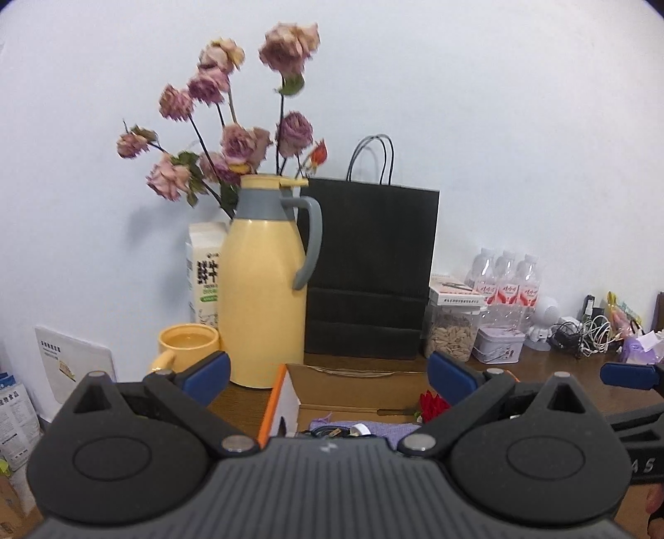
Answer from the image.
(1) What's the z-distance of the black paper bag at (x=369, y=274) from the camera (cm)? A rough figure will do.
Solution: 56 cm.
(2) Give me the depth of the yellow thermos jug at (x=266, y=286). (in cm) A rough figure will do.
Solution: 41 cm.
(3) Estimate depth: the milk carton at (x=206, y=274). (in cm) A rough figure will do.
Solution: 49 cm.
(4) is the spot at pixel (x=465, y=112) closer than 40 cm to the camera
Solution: Nope.
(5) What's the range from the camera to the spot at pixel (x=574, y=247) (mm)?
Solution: 639 mm.
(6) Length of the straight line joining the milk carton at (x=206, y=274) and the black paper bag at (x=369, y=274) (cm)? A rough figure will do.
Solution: 29 cm.
